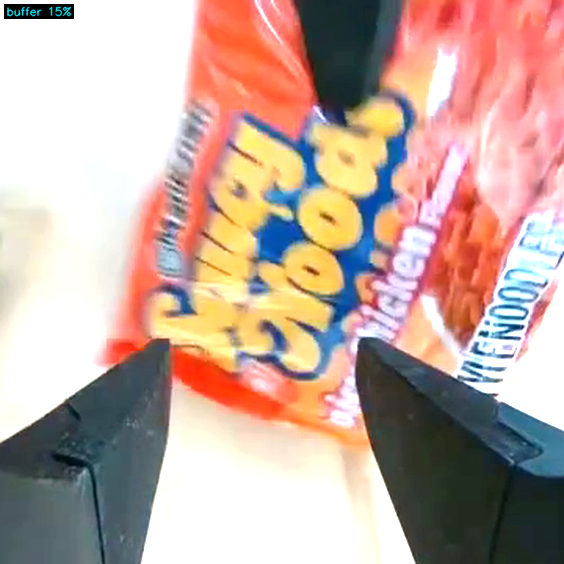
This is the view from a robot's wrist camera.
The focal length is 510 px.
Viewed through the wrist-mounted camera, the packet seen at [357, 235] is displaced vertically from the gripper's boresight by 0.023 m up.
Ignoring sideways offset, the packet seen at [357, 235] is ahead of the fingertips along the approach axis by 0.023 m.
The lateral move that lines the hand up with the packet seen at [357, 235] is 0.021 m right.
